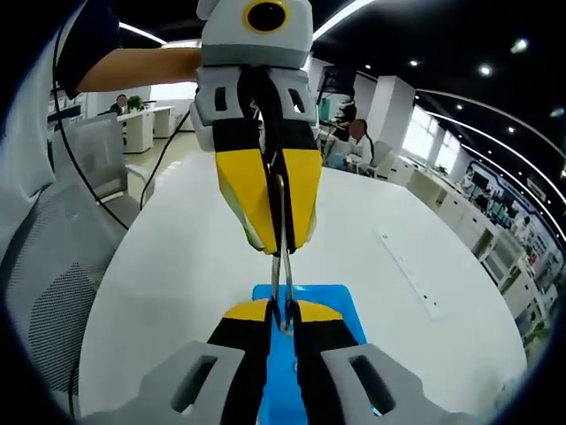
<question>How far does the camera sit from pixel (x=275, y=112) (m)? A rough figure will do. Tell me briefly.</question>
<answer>Maybe 0.10m.</answer>
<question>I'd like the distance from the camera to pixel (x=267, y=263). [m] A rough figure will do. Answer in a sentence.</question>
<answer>The camera is 0.30m from pixel (x=267, y=263).</answer>
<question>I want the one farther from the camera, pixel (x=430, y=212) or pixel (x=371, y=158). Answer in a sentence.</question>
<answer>Pixel (x=371, y=158), it's more distant.</answer>
